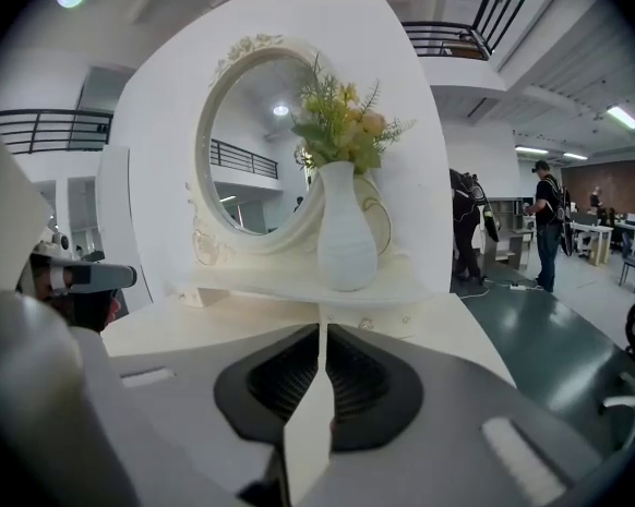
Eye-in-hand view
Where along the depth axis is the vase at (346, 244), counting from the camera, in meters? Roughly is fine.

0.28 meters

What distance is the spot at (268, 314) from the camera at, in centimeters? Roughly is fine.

46 centimeters

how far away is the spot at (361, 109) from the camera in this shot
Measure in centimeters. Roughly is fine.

22 centimeters

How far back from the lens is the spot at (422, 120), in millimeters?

300 millimeters

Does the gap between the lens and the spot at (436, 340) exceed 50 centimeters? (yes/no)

no

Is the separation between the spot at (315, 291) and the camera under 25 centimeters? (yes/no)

no

